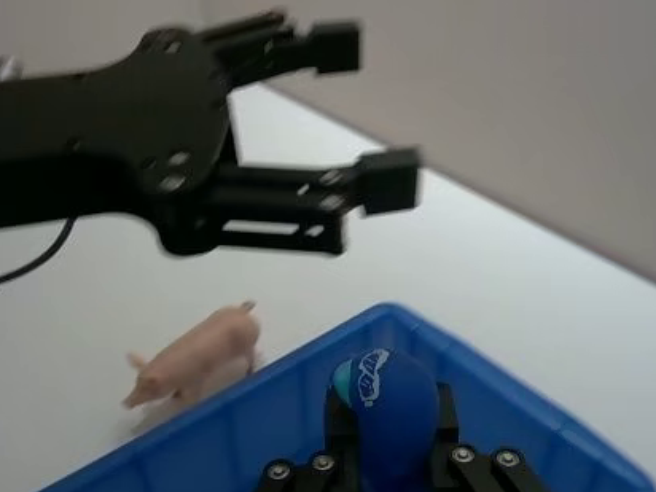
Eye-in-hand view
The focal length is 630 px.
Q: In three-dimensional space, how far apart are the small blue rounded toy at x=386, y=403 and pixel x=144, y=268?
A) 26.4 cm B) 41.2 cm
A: B)
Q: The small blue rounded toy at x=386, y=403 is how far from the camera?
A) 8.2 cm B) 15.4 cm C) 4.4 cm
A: B)
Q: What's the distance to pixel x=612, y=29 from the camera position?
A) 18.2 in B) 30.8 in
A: A)
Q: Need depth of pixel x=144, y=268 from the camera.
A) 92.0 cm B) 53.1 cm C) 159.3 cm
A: B)
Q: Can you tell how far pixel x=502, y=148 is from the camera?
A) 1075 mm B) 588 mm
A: B)
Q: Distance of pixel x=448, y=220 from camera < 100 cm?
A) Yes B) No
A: A)
